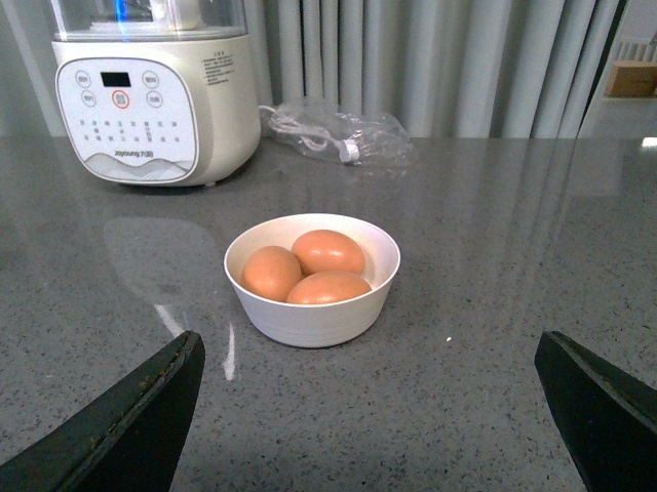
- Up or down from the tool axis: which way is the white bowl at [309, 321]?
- Go down.
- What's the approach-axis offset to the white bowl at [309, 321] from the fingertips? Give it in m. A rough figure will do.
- It's 0.11 m.
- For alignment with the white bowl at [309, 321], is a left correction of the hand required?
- Yes.
